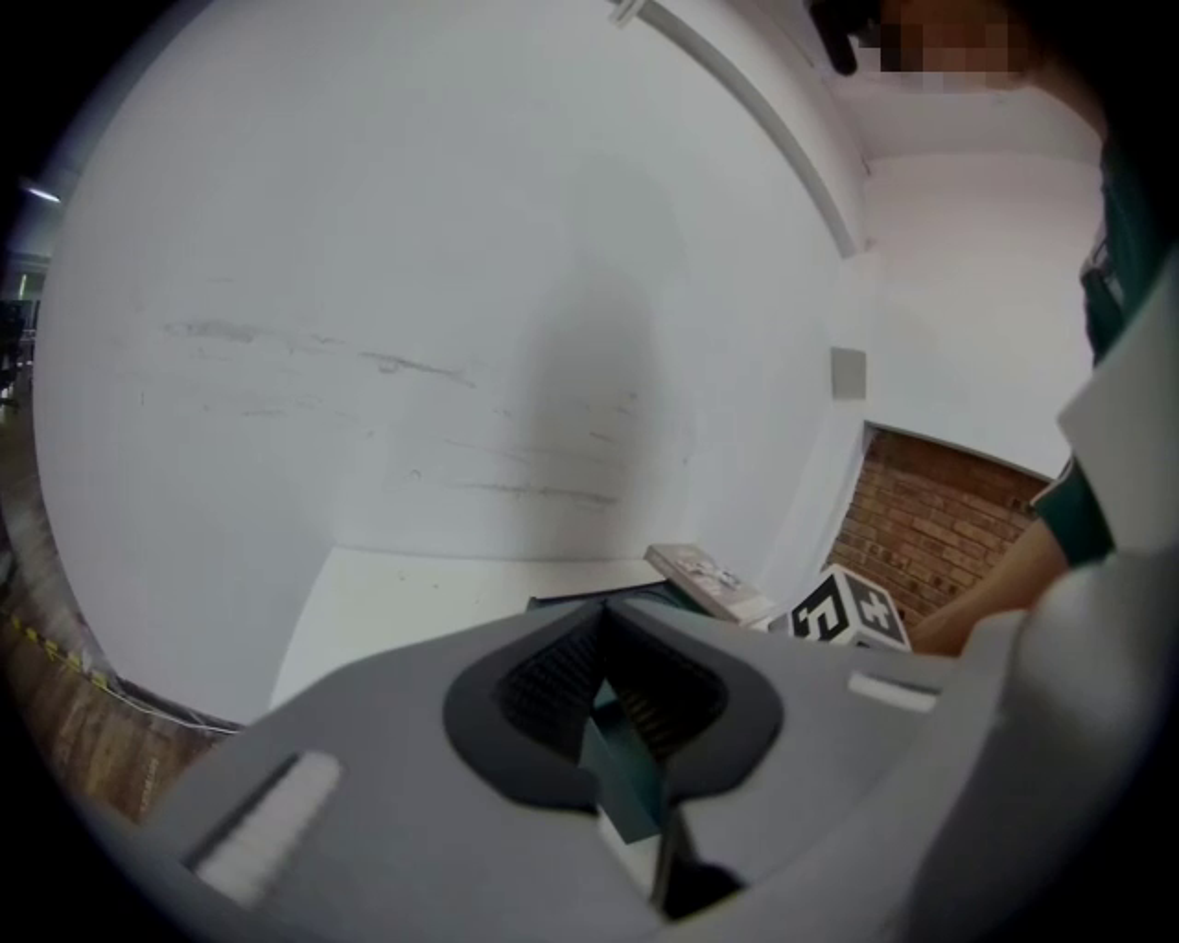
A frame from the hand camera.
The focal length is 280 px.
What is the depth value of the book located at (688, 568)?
0.580 m
